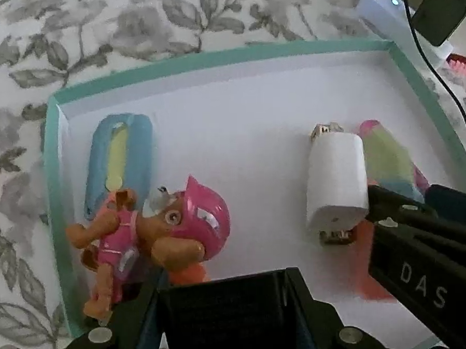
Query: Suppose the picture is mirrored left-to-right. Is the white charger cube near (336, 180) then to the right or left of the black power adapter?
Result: left
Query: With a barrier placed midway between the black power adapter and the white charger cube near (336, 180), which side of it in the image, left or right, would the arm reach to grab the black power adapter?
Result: left
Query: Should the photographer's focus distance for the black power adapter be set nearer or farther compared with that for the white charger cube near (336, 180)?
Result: nearer
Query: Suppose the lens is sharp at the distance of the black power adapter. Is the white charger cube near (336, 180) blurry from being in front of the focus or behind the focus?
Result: behind the focus
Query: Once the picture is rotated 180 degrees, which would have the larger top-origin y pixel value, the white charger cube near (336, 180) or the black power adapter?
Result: the white charger cube
